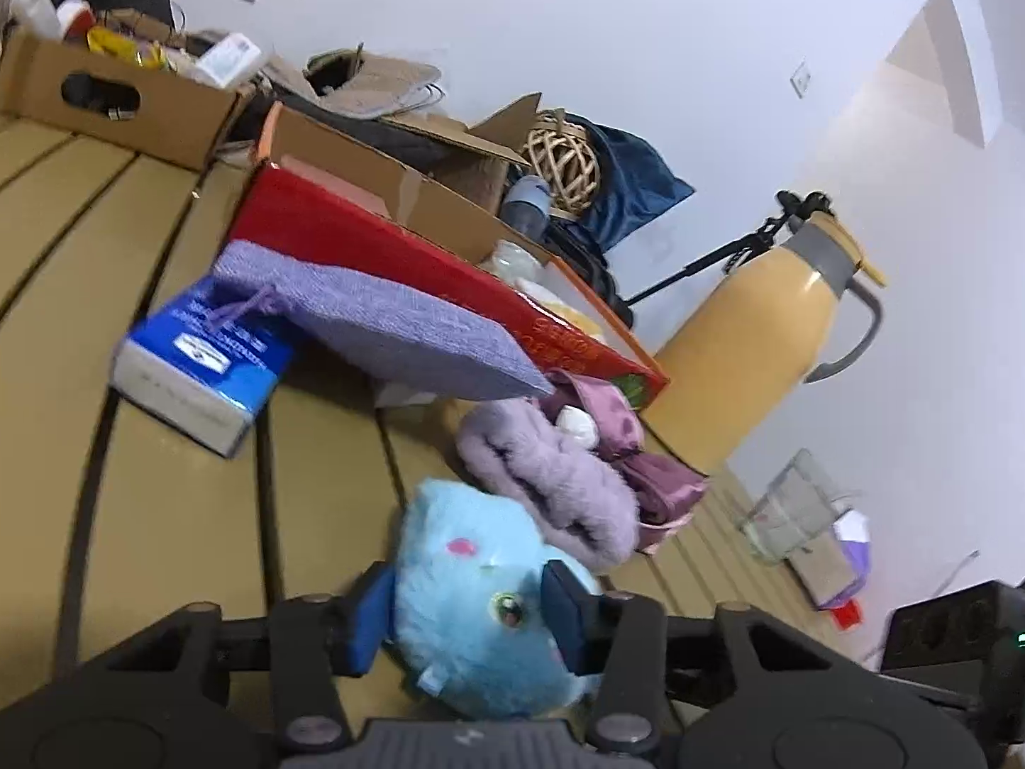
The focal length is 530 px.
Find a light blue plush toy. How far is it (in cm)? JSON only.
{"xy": [474, 639], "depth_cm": 13.9}
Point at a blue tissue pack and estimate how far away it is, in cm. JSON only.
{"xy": [201, 380], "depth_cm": 15.2}
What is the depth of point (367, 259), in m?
0.251
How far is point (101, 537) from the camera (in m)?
0.119
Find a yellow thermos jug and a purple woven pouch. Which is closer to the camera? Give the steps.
Yellow thermos jug: pixel (750, 345), depth ~ 46.6 cm
Purple woven pouch: pixel (395, 332), depth ~ 19.2 cm
Comparison: 19.2 < 46.6
Closer: purple woven pouch
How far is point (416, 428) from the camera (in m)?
0.260
